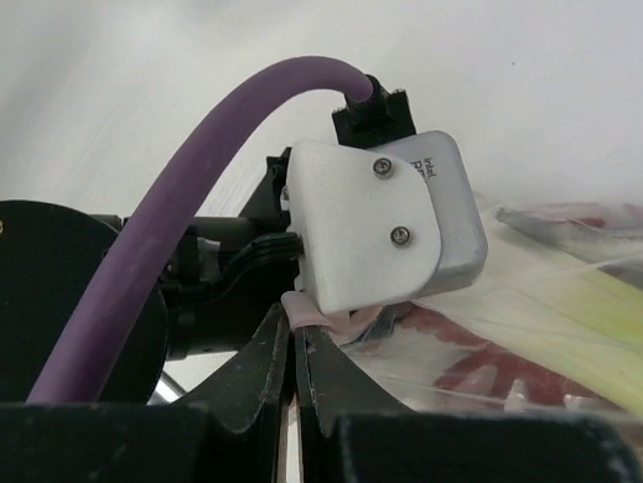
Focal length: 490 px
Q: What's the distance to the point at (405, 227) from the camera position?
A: That's 12.4 centimeters.
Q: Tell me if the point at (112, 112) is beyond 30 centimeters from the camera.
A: yes
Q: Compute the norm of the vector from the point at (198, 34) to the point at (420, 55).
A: That's roughly 17.9 centimeters.
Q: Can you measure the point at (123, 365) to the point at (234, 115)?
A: approx 5.7 centimeters
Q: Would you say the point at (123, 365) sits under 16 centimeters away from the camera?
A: yes
